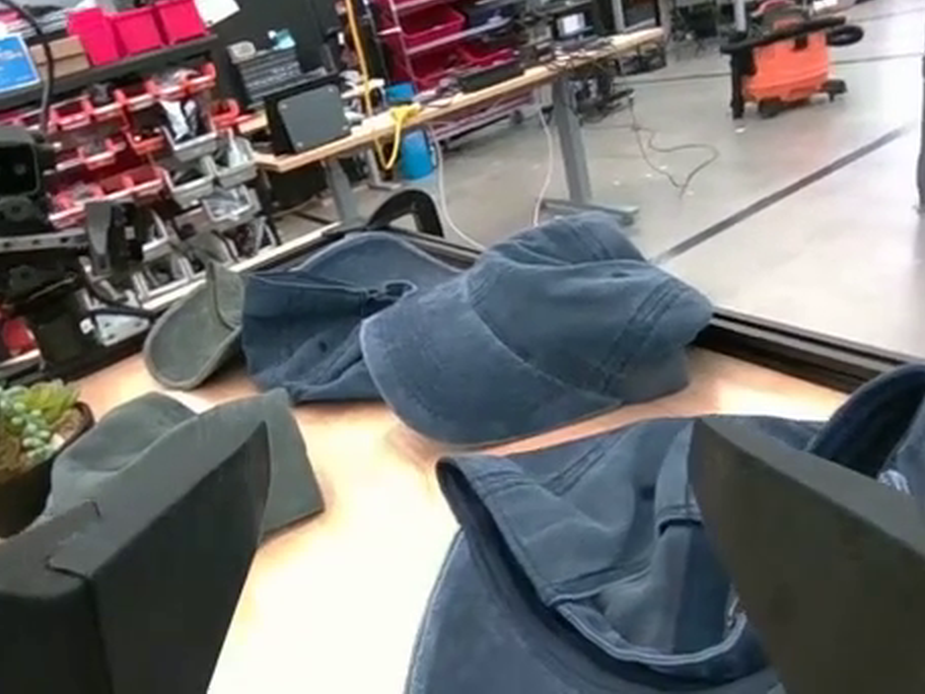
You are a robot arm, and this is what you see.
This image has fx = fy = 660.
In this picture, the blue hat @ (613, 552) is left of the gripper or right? right
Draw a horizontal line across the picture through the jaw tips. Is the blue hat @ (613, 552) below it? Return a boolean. true
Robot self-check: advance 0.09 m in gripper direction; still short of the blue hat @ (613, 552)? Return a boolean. true
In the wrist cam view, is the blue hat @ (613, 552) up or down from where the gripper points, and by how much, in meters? 0.127 m down
